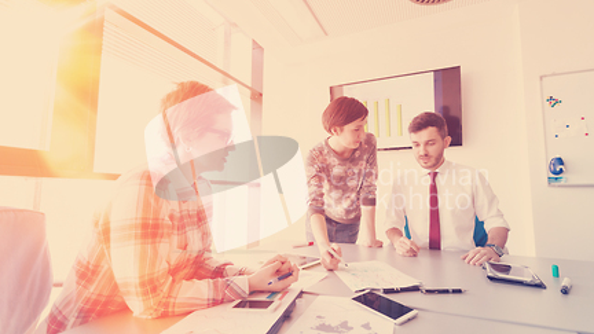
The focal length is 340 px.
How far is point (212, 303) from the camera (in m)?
0.772
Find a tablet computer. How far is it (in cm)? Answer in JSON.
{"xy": [513, 274], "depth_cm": 97.0}
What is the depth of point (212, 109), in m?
0.988
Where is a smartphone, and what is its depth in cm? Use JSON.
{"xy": [385, 307], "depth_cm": 76.2}
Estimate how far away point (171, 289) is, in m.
0.753
